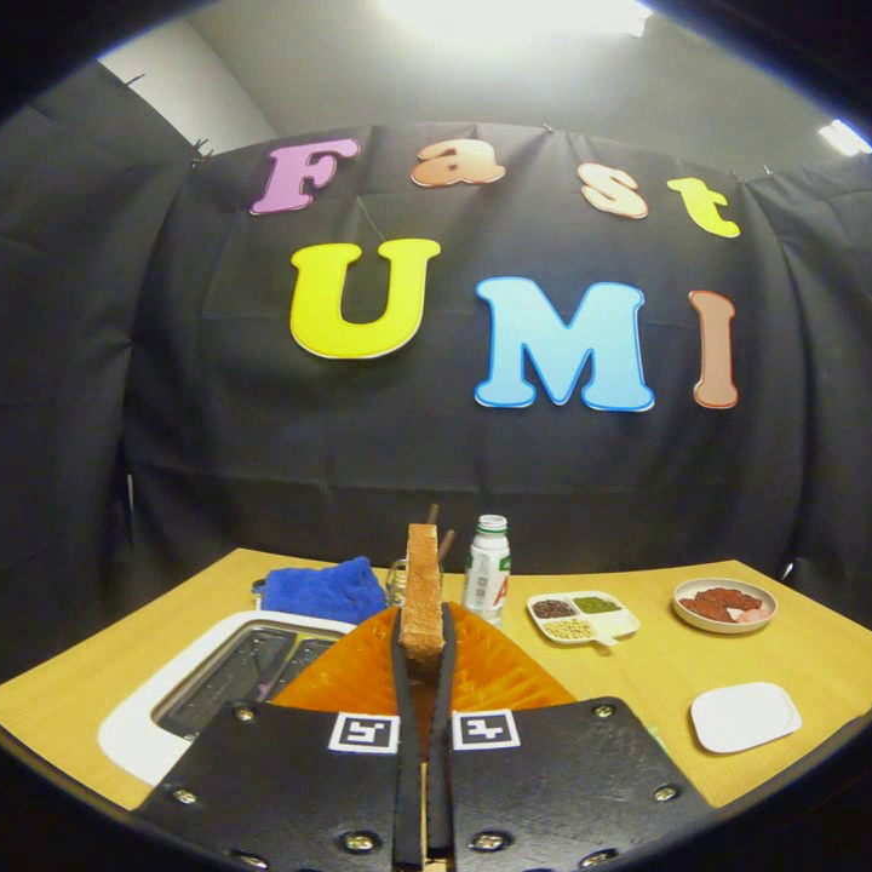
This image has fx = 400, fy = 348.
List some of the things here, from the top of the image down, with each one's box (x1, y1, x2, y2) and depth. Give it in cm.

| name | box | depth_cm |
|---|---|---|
| black curtain | [126, 124, 805, 574] | 76.3 |
| yellow letter U | [291, 239, 441, 358] | 74.3 |
| blue letter M | [475, 277, 654, 412] | 70.7 |
| brown letter I | [689, 291, 739, 409] | 71.0 |
| white bottle | [463, 515, 511, 629] | 48.7 |
| blue cloth | [262, 557, 386, 624] | 49.8 |
| white divided dish | [526, 590, 639, 646] | 49.8 |

